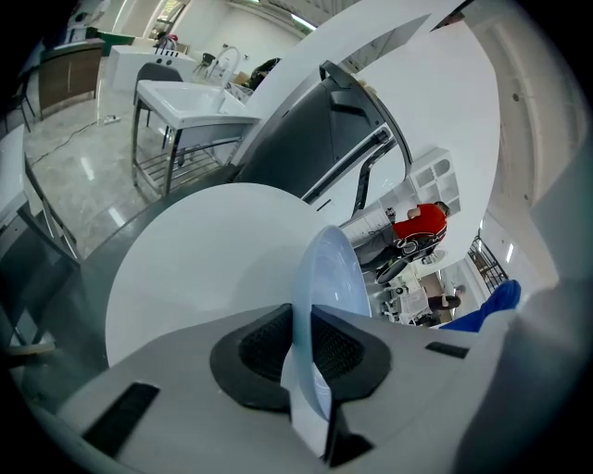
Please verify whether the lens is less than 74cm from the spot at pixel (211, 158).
no
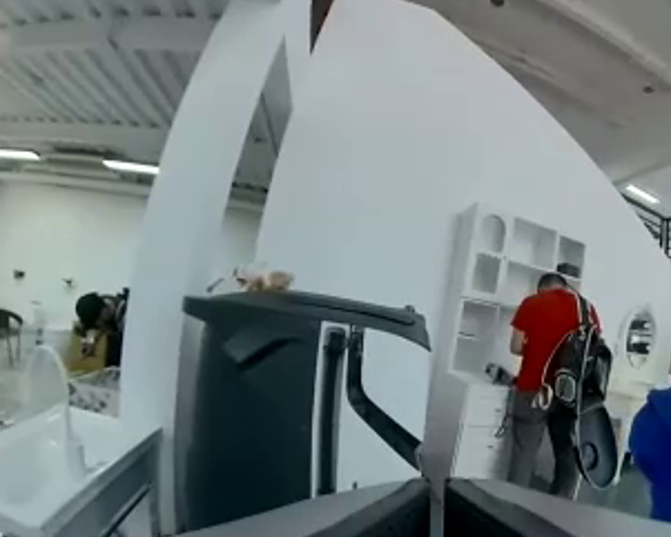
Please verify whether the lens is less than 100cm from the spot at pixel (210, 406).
yes
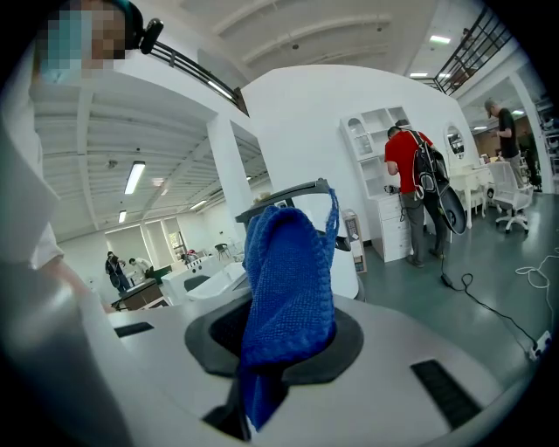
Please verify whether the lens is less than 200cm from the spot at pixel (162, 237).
no
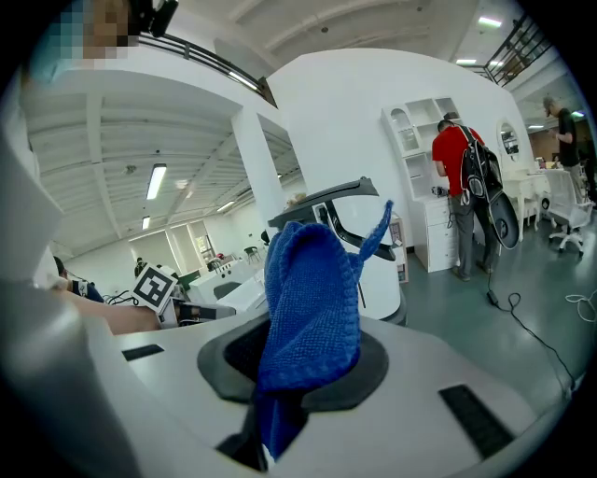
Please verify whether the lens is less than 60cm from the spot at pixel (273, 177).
no
